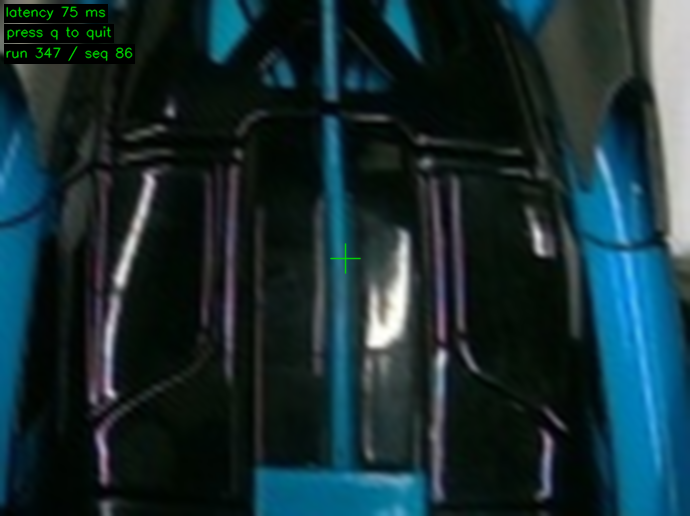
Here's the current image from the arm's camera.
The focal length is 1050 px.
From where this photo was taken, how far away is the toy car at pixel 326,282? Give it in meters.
roughly 0.074m
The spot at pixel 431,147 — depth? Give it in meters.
roughly 0.080m
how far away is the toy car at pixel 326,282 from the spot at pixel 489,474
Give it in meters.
roughly 0.017m
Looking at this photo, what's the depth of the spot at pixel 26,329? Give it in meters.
roughly 0.074m
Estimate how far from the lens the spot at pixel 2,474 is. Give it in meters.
roughly 0.071m
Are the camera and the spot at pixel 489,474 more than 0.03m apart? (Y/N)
Y
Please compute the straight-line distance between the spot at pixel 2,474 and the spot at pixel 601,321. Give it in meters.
roughly 0.045m
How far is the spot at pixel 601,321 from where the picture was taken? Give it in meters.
roughly 0.080m
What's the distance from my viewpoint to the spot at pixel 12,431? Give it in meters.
roughly 0.072m
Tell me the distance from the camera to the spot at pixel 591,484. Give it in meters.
roughly 0.077m
